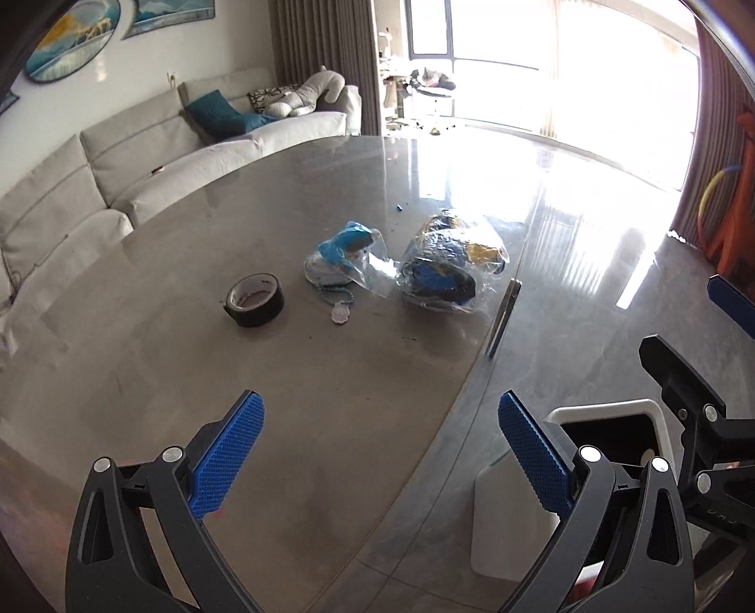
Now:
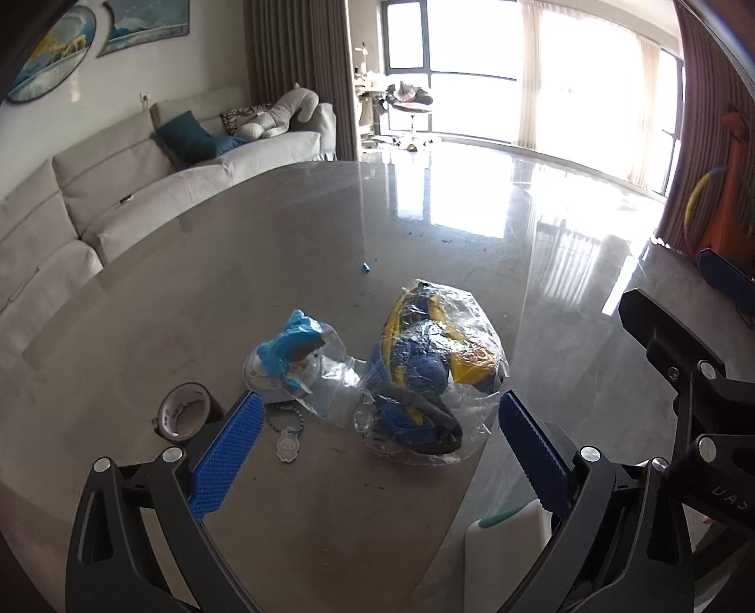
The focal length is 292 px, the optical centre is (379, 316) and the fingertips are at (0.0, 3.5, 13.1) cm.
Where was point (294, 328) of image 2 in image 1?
[350, 228]
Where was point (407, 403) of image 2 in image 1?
[435, 262]
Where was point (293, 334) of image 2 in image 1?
[350, 231]
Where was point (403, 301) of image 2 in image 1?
[431, 219]
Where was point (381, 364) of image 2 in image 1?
[415, 249]
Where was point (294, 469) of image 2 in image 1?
[344, 328]
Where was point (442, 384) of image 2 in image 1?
[461, 257]
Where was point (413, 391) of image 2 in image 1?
[439, 257]
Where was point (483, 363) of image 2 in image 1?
[491, 249]
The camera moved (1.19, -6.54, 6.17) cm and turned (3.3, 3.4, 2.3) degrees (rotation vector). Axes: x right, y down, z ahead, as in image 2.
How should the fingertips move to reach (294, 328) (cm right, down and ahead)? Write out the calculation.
Same point in image 1: (350, 228)
Lens distortion: small
With the camera's turn undone = (350, 228) rotated by (-3.3, -3.4, -2.3) degrees = (330, 247)
Shift in y = 247 - 328 = -81 px
Pixels from centre = 247 - 316 = -69 px
Depth = (focal length * move down - pixels from centre * move ahead) / shift = (292 * (-6.54) - (-69) * 6.17) / (-81) = (-1909.68 - (-425.73)) / (-81) = -1483.95 / (-81) = 18.3 cm
Right of the camera ≈ -5.5 cm
Down from the camera ≈ 0.8 cm
From the fingertips = (right, down, depth) - fingertips = (-5.5, 0.8, 18.3) - (0.0, 3.5, 13.1) = (-5.5, -2.7, 5.2) cm
Between the fingers? no
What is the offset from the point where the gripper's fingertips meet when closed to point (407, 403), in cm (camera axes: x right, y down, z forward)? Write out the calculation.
Same point in image 1: (435, 262)
Lens distortion: small
With the camera's turn undone = (435, 262) rotated by (-3.3, -3.4, -2.3) degrees = (415, 278)
Shift in y = 278 - 403 = -125 px
Pixels from centre = 278 - 316 = -38 px
Depth = (focal length * move down - pixels from centre * move ahead) / shift = (292 * (-6.54) - (-38) * 6.17) / (-125) = (-1909.68 - (-234.46)) / (-125) = -1675.22 / (-125) = 13.4 cm
Right of the camera ≈ 1.4 cm
Down from the camera ≈ 4.2 cm
From the fingertips = (right, down, depth) - fingertips = (1.4, 4.2, 13.4) - (0.0, 3.5, 13.1) = (1.4, 0.7, 0.3) cm
Between the fingers? yes
